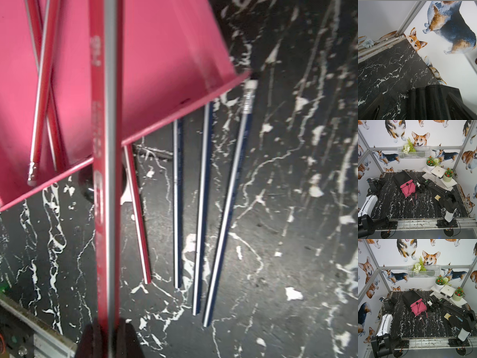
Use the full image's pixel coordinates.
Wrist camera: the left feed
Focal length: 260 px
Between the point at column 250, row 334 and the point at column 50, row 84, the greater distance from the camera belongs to the point at column 250, row 334.
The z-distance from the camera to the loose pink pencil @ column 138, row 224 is 23.6 centimetres.
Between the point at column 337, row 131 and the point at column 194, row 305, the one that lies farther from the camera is the point at column 194, row 305.
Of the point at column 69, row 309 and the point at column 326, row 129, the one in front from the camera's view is the point at column 326, row 129.
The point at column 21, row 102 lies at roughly 16.6 centimetres from the camera.
